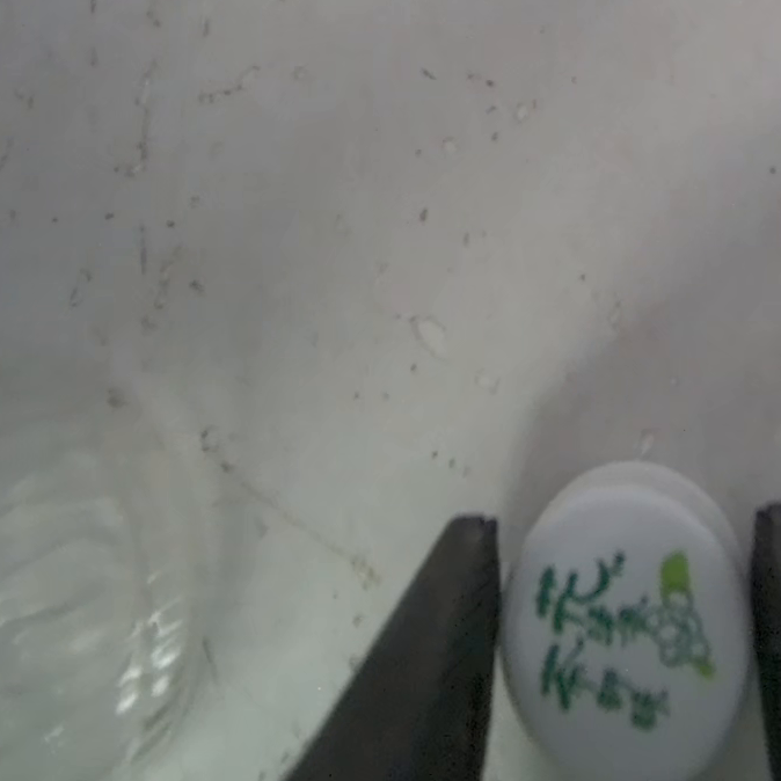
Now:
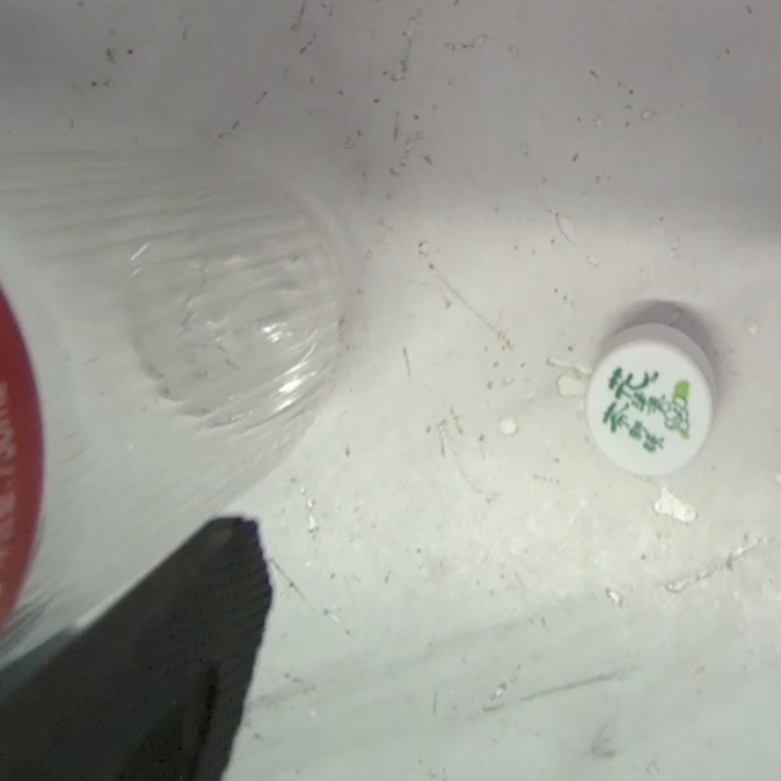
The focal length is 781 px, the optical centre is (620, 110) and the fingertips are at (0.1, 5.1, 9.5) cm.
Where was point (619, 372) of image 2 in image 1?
[550, 577]
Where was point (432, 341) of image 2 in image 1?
[247, 605]
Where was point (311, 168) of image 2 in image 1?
[29, 355]
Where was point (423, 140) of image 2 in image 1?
[186, 258]
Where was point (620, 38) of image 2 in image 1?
[456, 6]
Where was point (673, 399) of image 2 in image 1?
[664, 598]
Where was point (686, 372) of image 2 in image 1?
[677, 535]
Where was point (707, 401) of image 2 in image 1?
[733, 587]
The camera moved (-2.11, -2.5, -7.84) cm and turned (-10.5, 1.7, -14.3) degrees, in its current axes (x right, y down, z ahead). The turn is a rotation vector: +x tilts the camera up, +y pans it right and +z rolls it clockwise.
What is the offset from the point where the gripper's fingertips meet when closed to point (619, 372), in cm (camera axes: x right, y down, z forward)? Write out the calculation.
Same point in image 1: (550, 577)
Lens distortion: small
Corrected for the turn = (550, 577) rotated by (10.5, -1.7, 14.3) degrees = (446, 372)
Disparity in x = 446 - 619 = -173 px
Pixels from centre = 446 - 620 = -174 px
Depth = (focal length * move right - pixels from centre * move ahead) / disparity = (781 * (-2.11) - (-174) * (-7.84)) / (-173) = (-1647.91 - 1364.16) / (-173) = -3012.07 / (-173) = 17.4 cm
Right of the camera: about 0.0 cm
Down from the camera: about 5.5 cm
From the fingertips = (right, down, depth) - fingertips = (0.0, 5.5, 17.4) - (0.1, 5.1, 9.5) = (-0.1, 0.4, 7.9) cm
Would the fingertips close on that exact spot? no
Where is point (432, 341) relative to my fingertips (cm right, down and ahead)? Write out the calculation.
Same point in image 1: (247, 605)
Lens distortion: small
Corrected for the turn = (247, 605) rotated by (10.5, -1.7, 14.3) degrees = (163, 332)
Disparity in x = 163 - 432 = -269 px
Pixels from centre = 163 - 620 = -457 px
Depth = (focal length * move right - pixels from centre * move ahead) / disparity = (781 * (-2.11) - (-457) * (-7.84)) / (-269) = (-1647.91 - 3582.88) / (-269) = -5230.79 / (-269) = 19.4 cm
Right of the camera: about -4.7 cm
Down from the camera: about 5.3 cm
From the fingertips = (right, down, depth) - fingertips = (-4.7, 5.3, 19.4) - (0.1, 5.1, 9.5) = (-4.8, 0.2, 9.9) cm
Would the fingertips close on that exact spot? no
